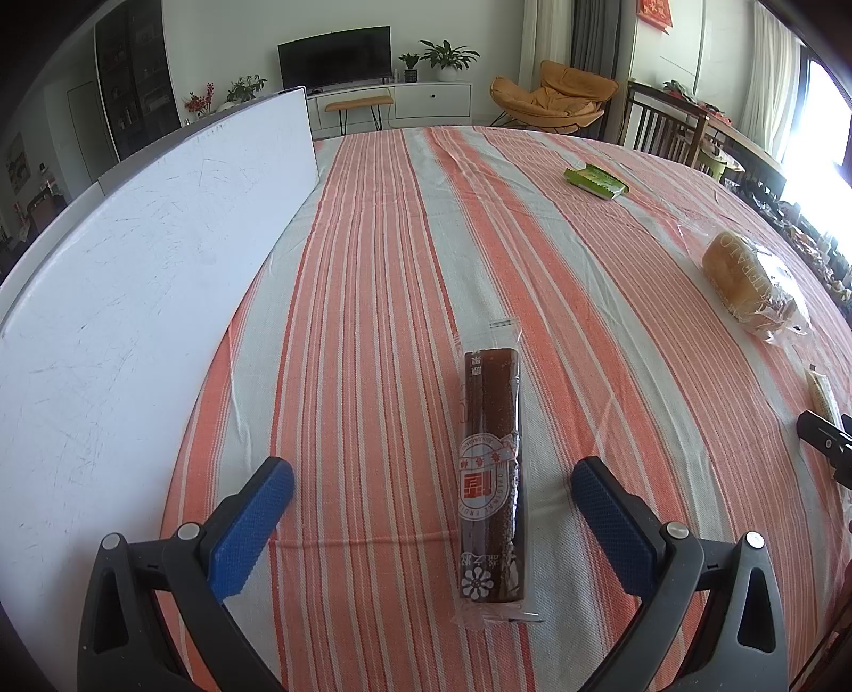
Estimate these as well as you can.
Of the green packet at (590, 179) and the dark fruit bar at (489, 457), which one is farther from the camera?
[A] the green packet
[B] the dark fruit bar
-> A
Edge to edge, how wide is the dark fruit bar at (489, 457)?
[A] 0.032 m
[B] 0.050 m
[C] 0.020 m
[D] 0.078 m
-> C
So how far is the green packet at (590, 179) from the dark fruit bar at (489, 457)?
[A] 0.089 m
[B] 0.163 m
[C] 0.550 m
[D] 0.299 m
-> D
